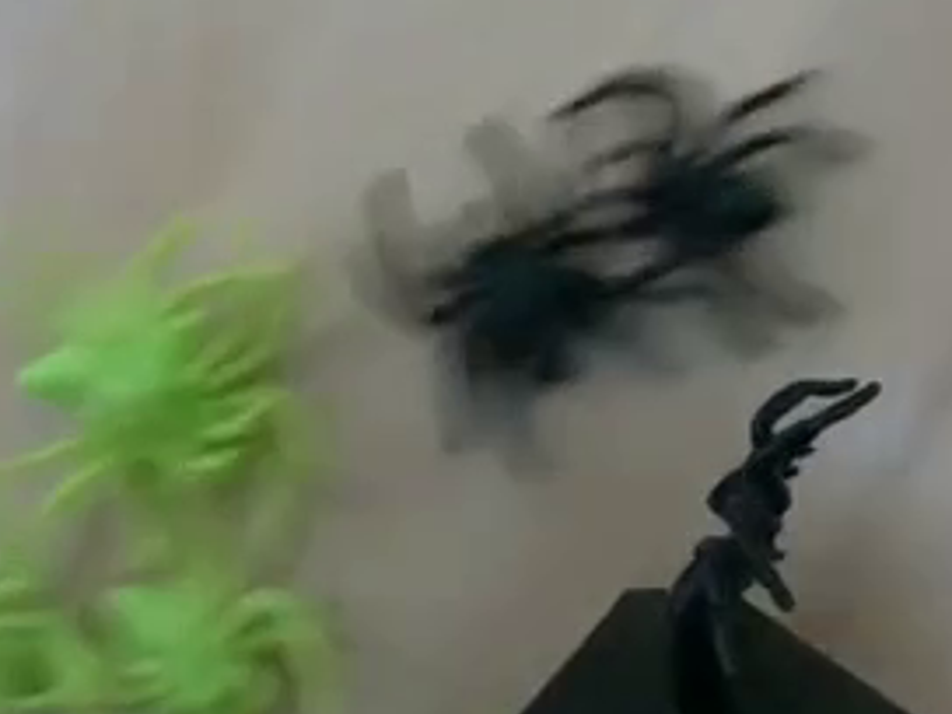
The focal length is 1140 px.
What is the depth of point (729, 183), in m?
0.118
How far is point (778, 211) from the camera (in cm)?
11.8
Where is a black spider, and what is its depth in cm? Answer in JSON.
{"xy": [694, 204], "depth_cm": 11.8}
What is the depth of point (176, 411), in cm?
11.5
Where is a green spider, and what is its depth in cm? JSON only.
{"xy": [218, 645], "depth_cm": 11.4}
